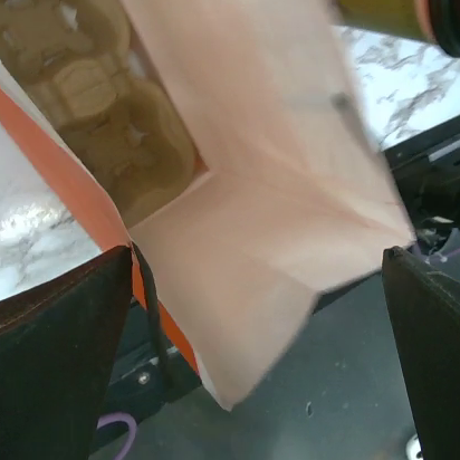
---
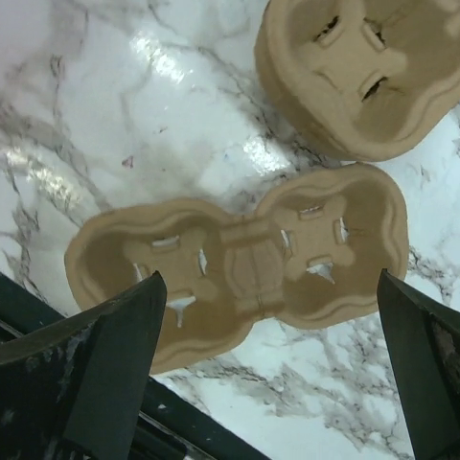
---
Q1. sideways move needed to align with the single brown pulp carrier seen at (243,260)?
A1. Left 0.019 m

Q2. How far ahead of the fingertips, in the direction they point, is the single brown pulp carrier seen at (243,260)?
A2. 0.056 m

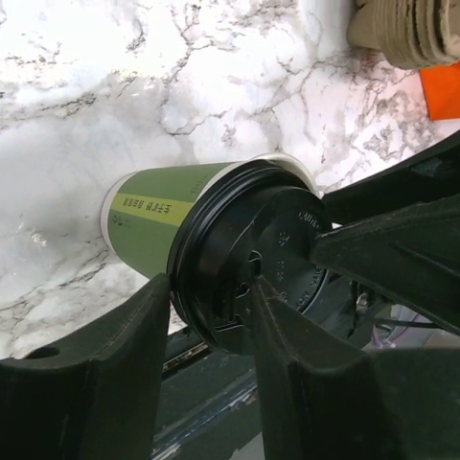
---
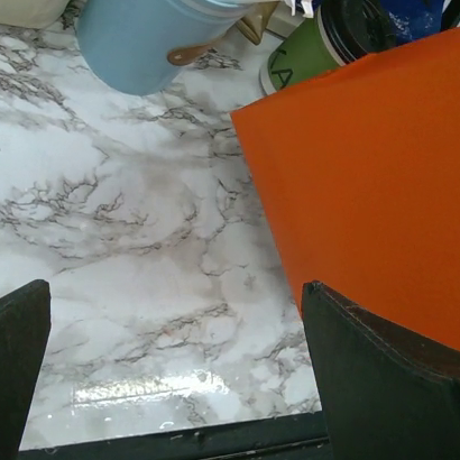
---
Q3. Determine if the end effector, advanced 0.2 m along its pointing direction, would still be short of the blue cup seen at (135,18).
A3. Yep

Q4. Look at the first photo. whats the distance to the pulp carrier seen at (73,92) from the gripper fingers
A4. 0.224 m

